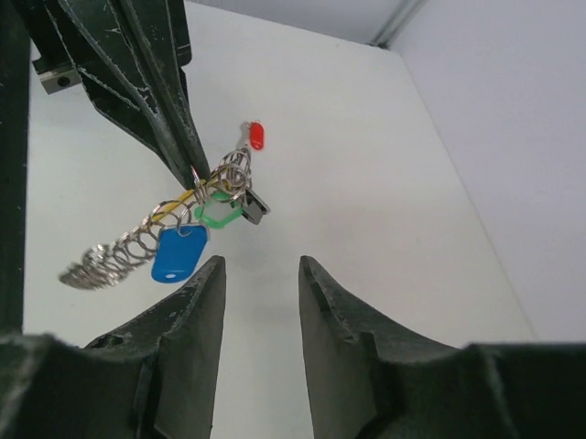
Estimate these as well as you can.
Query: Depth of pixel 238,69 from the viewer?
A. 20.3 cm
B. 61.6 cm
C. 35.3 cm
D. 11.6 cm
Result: B.
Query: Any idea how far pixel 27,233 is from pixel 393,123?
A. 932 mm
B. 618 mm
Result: B.
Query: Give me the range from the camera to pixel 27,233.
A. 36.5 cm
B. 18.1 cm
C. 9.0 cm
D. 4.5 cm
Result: A.
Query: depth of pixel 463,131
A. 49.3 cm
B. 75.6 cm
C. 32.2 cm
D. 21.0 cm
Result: B.
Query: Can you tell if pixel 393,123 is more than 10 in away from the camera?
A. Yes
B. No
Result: A.
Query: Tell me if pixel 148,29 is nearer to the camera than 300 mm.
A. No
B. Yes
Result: B.
